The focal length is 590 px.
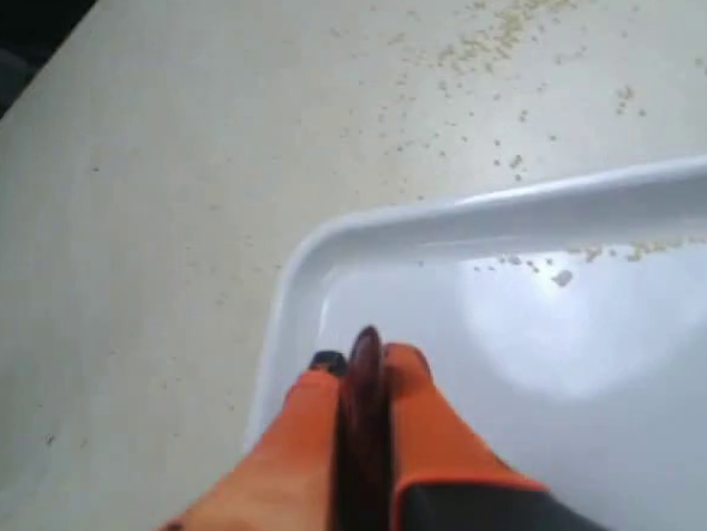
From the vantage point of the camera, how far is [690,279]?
0.150 m

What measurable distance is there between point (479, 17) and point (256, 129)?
129 mm

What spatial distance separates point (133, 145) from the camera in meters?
0.399

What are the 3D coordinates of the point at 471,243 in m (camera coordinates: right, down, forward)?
(0.039, -0.007, 0.195)

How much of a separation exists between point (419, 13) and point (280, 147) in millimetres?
91

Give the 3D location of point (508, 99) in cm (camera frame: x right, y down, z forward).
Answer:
(5.7, -6.1, 21.4)

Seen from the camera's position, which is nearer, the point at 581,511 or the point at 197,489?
the point at 581,511

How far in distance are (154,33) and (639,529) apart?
447 mm

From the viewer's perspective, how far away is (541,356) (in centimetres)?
16.7

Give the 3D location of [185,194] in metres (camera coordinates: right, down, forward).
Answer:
(-0.095, -0.040, 0.334)

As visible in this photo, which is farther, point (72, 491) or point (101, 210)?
point (101, 210)

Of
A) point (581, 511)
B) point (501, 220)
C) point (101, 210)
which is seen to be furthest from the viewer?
point (101, 210)

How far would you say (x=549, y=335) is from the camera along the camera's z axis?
0.168m

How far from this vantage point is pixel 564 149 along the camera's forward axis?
0.191 metres

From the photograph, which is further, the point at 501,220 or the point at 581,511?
the point at 501,220

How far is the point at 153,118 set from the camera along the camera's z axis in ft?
1.297

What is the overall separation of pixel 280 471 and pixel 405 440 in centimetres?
2.1

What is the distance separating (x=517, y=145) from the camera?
8.00 inches

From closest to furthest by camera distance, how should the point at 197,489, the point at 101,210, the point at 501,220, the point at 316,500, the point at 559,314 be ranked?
the point at 316,500, the point at 559,314, the point at 501,220, the point at 197,489, the point at 101,210

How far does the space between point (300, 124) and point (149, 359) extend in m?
0.137

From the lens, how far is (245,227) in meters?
0.286

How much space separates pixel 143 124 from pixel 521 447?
337 millimetres

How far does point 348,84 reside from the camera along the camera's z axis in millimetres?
276
